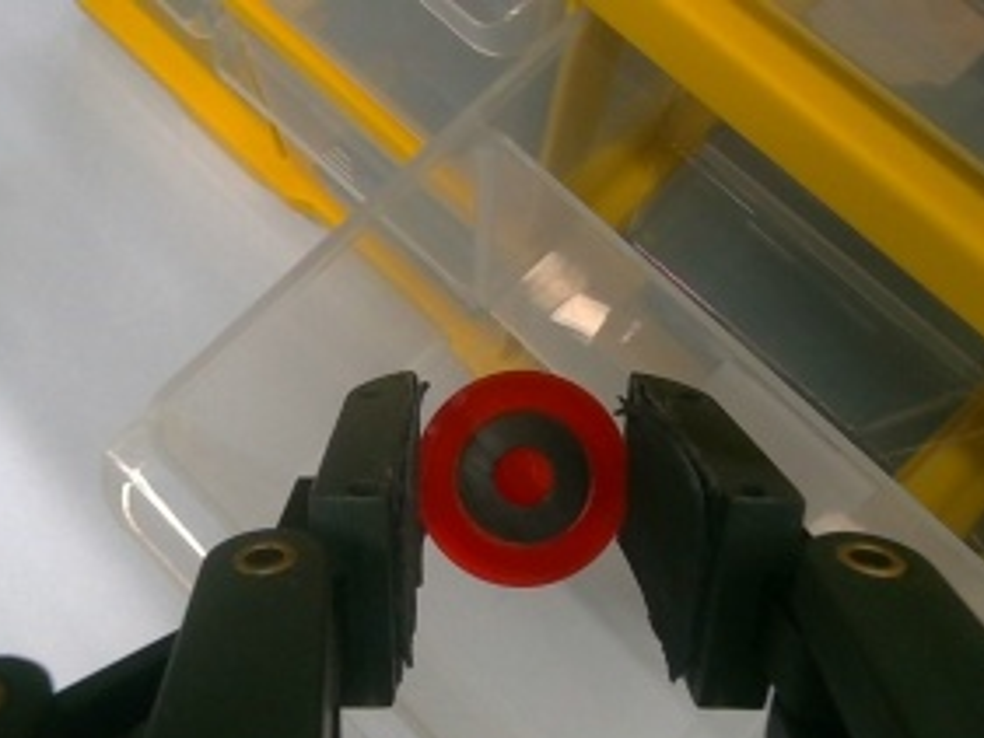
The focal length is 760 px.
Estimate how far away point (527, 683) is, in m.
0.29
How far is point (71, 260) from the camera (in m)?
0.32
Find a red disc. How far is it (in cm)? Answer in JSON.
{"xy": [495, 557], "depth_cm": 8.7}
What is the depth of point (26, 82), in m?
0.34
